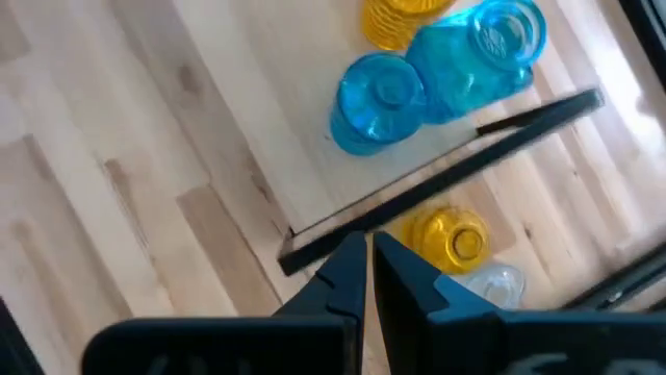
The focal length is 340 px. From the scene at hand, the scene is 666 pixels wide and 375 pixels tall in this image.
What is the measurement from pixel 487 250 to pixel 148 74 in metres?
0.357

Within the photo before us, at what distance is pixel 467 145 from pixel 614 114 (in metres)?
0.206

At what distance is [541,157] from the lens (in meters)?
0.378

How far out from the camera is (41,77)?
328 mm

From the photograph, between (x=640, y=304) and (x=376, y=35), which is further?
(x=640, y=304)

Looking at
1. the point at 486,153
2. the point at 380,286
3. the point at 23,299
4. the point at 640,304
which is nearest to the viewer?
the point at 380,286

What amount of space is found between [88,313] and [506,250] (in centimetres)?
43.3

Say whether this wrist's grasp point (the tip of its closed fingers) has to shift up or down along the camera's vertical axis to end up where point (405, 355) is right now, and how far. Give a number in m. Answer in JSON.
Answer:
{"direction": "down", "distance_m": 0.018}

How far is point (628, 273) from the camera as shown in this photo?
1.236 feet

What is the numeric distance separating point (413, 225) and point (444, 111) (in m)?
0.130

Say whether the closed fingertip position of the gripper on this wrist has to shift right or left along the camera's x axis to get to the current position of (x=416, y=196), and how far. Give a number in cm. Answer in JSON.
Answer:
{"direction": "right", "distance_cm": 3.0}

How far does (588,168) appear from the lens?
38.3 cm

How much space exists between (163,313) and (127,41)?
273mm

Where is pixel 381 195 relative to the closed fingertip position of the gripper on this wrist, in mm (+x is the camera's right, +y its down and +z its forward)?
(28, -12, 209)

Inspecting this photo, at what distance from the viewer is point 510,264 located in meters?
0.372

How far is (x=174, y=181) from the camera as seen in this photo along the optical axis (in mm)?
339

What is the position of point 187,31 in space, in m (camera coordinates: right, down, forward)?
(-0.135, -0.139, 0.300)

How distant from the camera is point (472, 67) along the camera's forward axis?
21.4 cm

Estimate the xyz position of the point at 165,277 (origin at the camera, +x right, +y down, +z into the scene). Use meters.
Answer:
(-0.173, 0.089, 0.336)

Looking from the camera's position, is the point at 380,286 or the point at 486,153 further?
the point at 486,153

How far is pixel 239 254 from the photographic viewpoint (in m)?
0.344

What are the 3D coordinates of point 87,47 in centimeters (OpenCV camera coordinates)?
(-24.9, -13.9, 33.3)

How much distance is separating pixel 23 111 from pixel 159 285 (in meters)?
0.213

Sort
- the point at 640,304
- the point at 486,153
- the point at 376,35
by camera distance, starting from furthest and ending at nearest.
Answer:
the point at 640,304
the point at 376,35
the point at 486,153

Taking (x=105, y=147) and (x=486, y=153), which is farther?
(x=105, y=147)

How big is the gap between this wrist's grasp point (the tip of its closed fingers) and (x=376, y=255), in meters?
0.015

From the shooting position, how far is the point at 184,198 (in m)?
0.339
